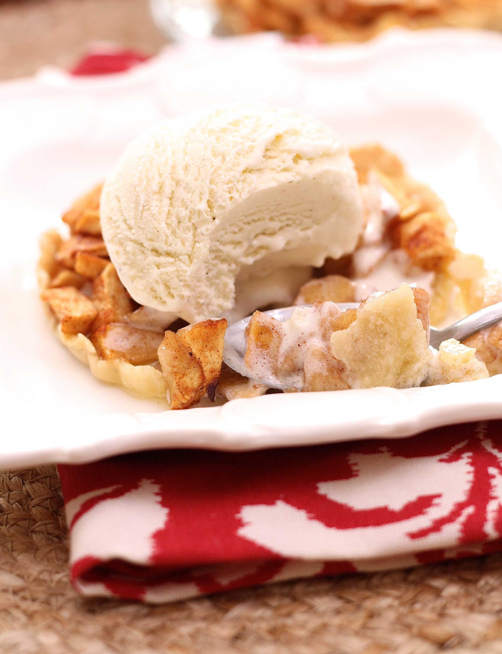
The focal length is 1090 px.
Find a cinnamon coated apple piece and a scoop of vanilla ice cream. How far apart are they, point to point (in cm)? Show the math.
Cinnamon coated apple piece: pixel (206, 348), depth ≈ 22.8 cm
Scoop of vanilla ice cream: pixel (226, 205), depth ≈ 24.1 cm
Difference in the image plane ≈ 3.1 cm
Depth difference = 24.1 - 22.8 = 1.3 cm
Straight-line distance = sqrt(difference in the image plane^2 + depth difference^2) = sqrt(3.1^2 + 1.3^2) = 3.4 cm
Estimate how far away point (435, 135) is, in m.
0.323
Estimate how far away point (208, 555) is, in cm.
19.7
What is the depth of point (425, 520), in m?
0.200
